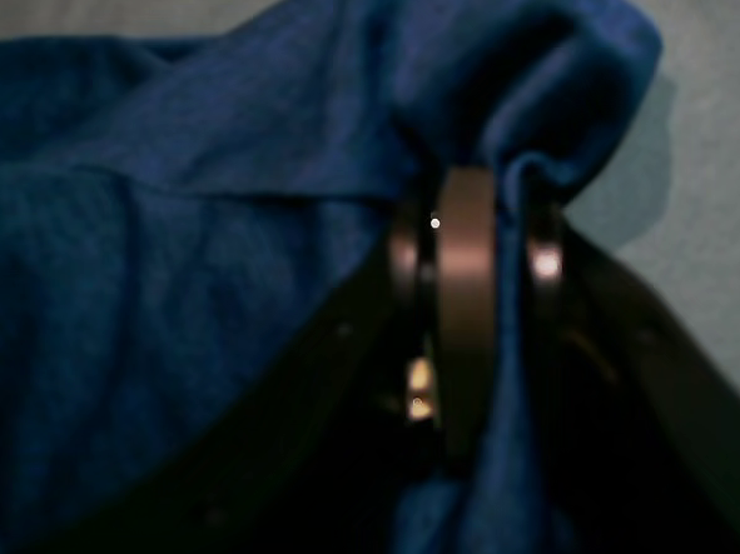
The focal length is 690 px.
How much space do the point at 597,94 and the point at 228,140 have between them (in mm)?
73

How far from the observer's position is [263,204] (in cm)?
13.2

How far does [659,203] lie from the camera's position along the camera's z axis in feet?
0.33

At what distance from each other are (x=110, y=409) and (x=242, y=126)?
2.35 inches

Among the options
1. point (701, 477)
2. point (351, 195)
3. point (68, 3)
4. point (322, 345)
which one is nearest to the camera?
point (701, 477)

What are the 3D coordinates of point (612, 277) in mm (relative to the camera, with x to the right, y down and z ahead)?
(32, 0, 86)

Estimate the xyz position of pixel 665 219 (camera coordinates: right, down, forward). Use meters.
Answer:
(0.046, -0.009, 0.100)

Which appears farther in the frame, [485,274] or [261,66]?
[261,66]

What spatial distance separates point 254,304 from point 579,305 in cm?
6.3

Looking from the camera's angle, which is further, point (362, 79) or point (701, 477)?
point (362, 79)

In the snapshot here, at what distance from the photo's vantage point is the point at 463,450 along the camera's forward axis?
9.6 cm

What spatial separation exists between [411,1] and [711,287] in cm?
6.9

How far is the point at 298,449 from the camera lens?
0.07m

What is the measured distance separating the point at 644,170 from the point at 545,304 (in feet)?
0.10

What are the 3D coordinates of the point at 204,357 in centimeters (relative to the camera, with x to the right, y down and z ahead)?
(-2.9, 1.4, 13.3)

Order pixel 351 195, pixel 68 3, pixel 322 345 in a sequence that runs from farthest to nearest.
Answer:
pixel 68 3 > pixel 351 195 > pixel 322 345

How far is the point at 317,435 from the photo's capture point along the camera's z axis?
68 mm

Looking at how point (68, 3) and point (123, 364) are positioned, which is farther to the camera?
point (68, 3)

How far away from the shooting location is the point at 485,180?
0.326ft

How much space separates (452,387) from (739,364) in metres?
0.04

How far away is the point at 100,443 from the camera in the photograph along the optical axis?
14.3 centimetres

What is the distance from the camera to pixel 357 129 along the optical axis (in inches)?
4.81

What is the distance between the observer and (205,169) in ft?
0.46
